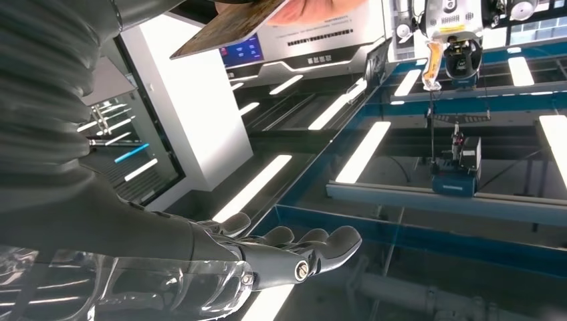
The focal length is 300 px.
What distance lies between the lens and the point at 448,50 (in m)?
1.83

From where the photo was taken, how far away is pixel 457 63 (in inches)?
73.70

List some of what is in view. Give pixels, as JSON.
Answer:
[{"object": "card", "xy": [223, 27]}]
